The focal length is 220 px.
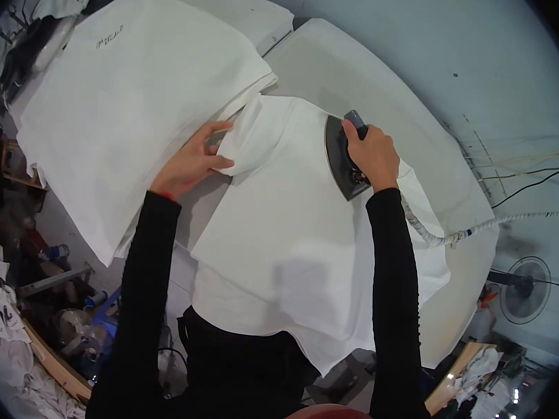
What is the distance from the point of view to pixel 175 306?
122.2 cm

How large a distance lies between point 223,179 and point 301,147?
183mm

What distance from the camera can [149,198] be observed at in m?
0.315

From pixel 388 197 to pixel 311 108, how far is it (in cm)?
27.7

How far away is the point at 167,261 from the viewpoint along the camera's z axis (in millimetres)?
333

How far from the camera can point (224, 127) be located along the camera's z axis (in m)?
0.398

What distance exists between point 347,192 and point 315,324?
335 mm

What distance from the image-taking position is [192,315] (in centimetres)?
48.6

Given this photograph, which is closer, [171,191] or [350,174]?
[171,191]

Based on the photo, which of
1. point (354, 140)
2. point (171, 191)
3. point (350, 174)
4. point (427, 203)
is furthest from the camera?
point (427, 203)

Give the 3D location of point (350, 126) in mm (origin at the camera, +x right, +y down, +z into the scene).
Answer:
(141, -161, 385)

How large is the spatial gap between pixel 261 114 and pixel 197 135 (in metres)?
0.152

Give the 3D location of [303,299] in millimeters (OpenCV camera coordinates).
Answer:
(58, 210, 470)

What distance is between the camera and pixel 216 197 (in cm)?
43.1

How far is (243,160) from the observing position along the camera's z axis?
0.404 meters

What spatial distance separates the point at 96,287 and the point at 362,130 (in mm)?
1783

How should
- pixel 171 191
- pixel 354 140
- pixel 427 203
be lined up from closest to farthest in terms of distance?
pixel 171 191, pixel 354 140, pixel 427 203

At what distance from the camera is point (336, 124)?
0.465m

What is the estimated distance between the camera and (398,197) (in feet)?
1.123

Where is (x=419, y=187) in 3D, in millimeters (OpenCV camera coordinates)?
(412, -62, 531)

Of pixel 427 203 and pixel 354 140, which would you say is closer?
pixel 354 140

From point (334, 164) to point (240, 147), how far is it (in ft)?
0.701
